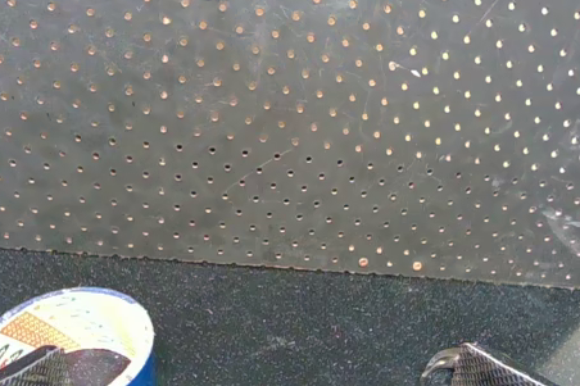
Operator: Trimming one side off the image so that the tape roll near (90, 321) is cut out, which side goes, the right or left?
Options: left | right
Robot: left
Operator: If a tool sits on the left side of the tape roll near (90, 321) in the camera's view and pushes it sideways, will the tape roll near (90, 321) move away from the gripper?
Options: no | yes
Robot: no
